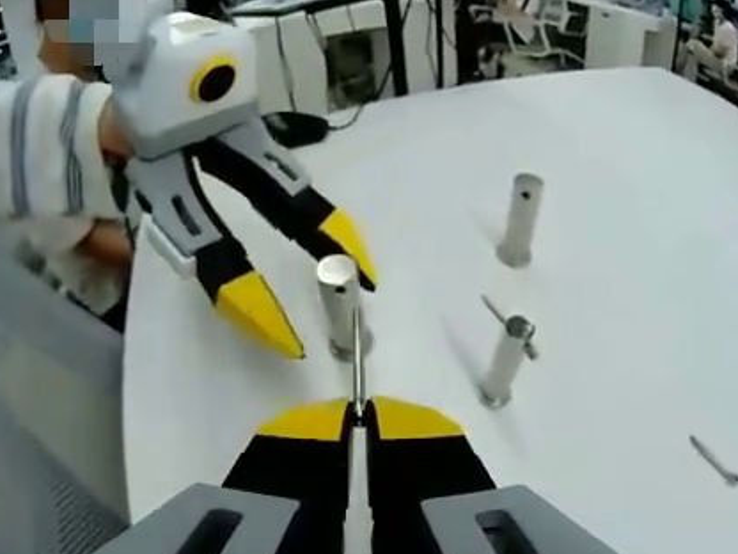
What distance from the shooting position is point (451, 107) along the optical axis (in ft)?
1.518

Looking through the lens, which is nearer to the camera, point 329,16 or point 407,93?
point 407,93

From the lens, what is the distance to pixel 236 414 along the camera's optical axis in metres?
0.195

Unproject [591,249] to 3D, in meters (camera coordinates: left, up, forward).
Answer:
(-0.175, 0.017, 0.258)

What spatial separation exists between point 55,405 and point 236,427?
121mm

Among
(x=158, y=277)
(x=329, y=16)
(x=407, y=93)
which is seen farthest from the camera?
(x=329, y=16)

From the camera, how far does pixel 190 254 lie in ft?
0.543

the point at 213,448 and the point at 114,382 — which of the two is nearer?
the point at 213,448

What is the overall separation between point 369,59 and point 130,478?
241.8cm

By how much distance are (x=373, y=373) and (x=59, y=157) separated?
24.7cm

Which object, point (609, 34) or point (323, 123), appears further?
point (609, 34)

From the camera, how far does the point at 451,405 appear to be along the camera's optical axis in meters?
0.191

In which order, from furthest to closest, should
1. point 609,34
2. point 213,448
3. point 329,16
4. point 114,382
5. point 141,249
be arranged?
point 609,34 > point 329,16 > point 141,249 > point 114,382 > point 213,448

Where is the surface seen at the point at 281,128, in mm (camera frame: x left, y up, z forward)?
(104, 175, 413)

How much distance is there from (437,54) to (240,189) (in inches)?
74.94

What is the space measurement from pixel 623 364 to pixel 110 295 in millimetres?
781

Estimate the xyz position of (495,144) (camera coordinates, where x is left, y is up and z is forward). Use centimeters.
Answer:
(-14.3, 14.3, 38.2)

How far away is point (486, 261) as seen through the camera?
262mm

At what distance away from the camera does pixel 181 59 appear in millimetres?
131

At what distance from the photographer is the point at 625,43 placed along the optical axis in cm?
212.8

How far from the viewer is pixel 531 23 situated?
1.704m

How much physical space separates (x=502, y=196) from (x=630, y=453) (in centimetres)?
23.7

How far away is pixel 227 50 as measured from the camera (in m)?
0.143
